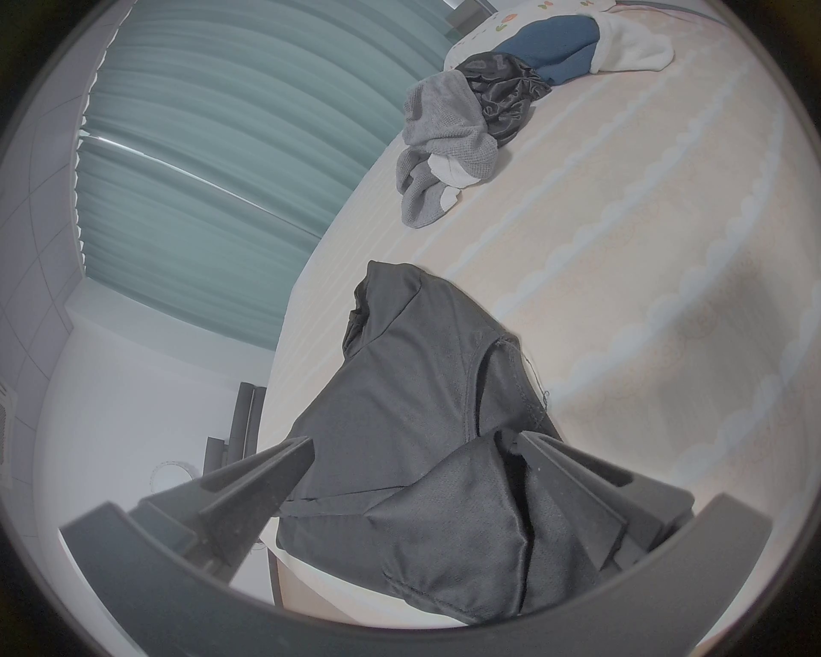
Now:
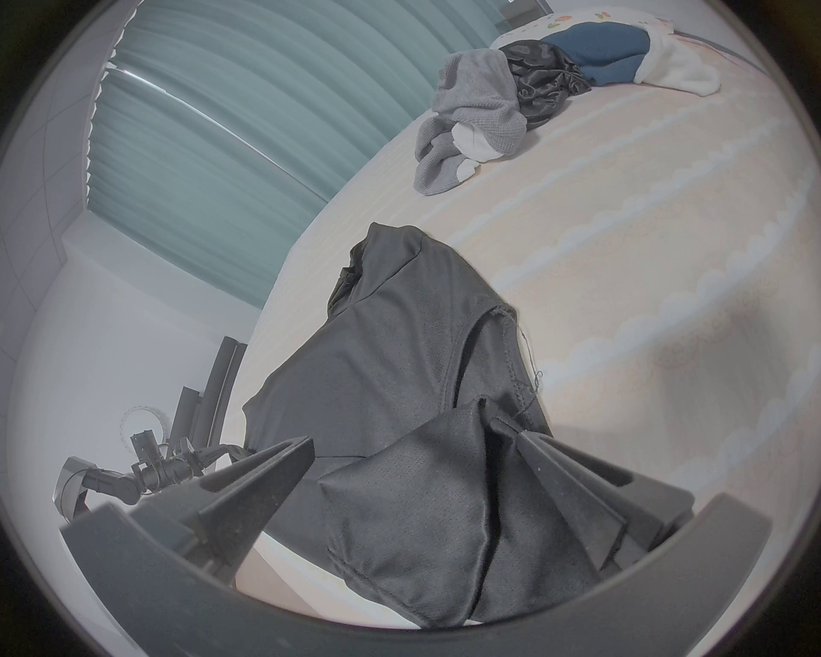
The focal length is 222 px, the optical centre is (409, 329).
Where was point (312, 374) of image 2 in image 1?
[339, 415]
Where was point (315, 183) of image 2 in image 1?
[305, 221]
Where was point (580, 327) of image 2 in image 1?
[576, 345]
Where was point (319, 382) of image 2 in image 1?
[348, 422]
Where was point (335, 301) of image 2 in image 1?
[349, 343]
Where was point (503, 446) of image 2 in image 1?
[523, 462]
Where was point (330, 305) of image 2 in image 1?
[344, 347]
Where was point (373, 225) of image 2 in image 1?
[371, 263]
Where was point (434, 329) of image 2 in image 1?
[447, 363]
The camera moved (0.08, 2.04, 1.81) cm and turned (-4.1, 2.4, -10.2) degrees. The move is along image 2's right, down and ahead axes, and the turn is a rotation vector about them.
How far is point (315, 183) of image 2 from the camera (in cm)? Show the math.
In image 1: (305, 221)
Lens distortion: too large to triangulate
Depth by eye ≈ 127.3 cm
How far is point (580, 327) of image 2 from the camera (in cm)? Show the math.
In image 1: (576, 345)
Lens distortion: too large to triangulate
Depth by eye ≈ 10.6 cm
